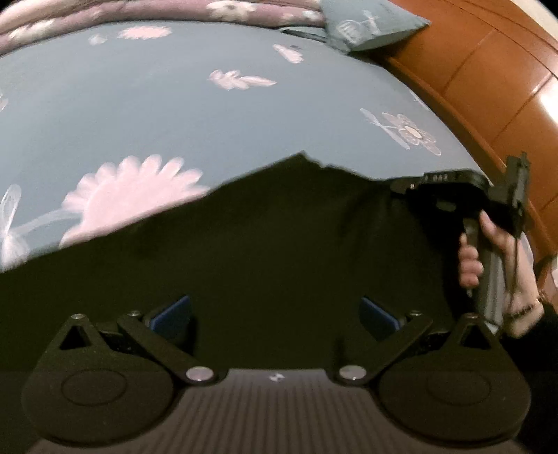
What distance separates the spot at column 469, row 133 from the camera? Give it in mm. ~611 mm
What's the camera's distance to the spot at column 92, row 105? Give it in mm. ~268 mm
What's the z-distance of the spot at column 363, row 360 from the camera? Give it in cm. ~7.0 cm
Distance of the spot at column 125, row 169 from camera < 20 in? Yep
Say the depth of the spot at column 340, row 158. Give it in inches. ~13.5 in
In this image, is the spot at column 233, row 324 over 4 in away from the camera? Yep
